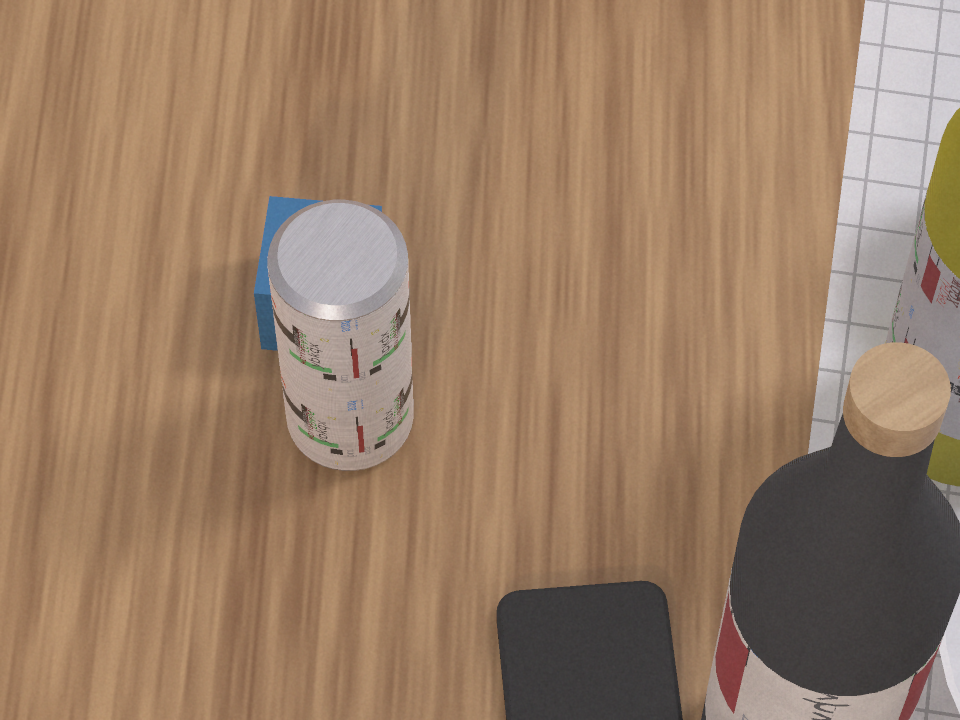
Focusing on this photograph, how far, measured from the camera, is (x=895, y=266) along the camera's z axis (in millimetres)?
1188

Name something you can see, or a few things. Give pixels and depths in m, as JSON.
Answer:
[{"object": "bottle", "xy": [845, 562], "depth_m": 0.877}]

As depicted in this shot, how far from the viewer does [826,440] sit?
45.17 inches

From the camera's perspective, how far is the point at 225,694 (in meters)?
1.092

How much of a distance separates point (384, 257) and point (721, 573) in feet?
0.663

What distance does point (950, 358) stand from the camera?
105.6cm

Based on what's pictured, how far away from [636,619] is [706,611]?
0.031 meters

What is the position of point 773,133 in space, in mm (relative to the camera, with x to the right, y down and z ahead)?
(130, -101, 1221)

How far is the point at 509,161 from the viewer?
3.982 feet

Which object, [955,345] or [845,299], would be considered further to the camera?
[845,299]

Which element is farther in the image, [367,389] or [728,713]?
[367,389]

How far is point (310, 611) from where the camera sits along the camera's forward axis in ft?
3.640

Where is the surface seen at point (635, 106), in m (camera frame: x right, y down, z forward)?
(0.069, -0.113, 1.228)

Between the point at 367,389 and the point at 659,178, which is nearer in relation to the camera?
the point at 367,389

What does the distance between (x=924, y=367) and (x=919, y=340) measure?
9.79 inches

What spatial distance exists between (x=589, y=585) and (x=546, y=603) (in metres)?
0.019

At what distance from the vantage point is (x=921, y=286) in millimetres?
1044

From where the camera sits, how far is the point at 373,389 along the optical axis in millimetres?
1079
